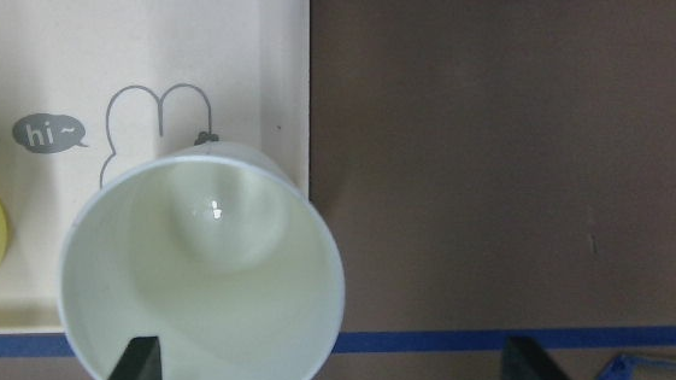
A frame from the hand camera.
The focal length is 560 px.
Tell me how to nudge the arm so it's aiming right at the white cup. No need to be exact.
Left: 52 mm; up: 5 mm.
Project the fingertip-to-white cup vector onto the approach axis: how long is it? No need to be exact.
Roughly 75 mm.
